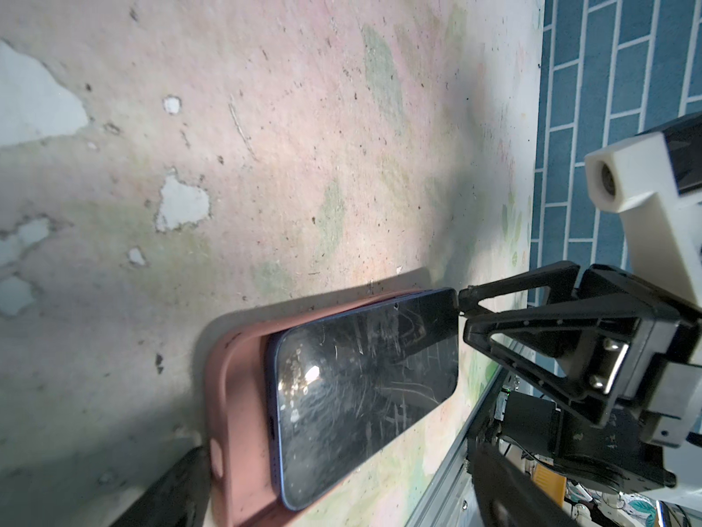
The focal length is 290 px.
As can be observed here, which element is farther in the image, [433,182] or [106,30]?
[433,182]

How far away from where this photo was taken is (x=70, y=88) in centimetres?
6.8

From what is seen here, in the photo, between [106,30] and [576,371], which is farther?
[576,371]

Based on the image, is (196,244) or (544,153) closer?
(196,244)

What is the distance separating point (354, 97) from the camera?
0.146 m

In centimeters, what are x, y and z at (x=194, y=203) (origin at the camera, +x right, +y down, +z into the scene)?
(-4.8, -1.7, 8.9)

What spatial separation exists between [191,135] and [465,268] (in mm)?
254

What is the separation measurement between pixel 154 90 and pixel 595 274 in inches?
9.86

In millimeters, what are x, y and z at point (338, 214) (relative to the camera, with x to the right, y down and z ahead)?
(-7, -21, 139)

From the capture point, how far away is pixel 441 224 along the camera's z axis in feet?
0.771

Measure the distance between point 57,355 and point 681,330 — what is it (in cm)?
23.8

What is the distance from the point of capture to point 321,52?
0.421 feet

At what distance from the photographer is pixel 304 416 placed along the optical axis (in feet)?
0.362

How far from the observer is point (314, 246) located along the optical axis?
0.128 meters

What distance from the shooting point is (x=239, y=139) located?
0.100 meters

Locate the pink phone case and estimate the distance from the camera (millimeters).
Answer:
(239, 388), 96 millimeters

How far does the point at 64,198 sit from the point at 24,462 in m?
0.056

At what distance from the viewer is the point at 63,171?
6.7 cm
